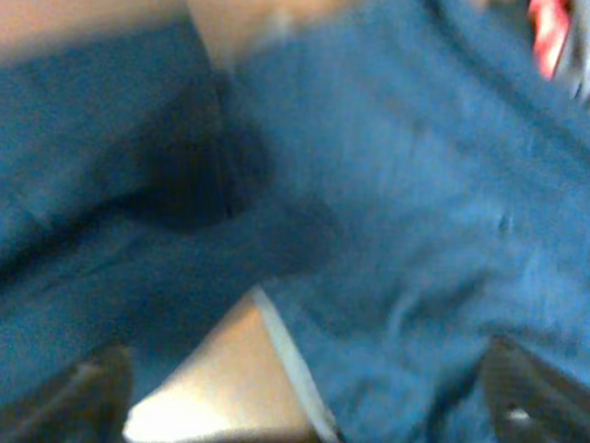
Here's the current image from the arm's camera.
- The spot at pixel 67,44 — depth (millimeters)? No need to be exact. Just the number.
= 262
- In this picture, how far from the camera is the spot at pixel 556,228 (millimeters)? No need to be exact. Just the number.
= 284
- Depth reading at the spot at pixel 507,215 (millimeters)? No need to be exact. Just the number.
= 283
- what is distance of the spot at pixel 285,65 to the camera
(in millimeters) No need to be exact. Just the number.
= 274
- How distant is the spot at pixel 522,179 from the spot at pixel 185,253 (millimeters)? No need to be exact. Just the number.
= 230
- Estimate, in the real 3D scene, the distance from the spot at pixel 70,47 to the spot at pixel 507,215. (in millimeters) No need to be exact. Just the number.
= 303
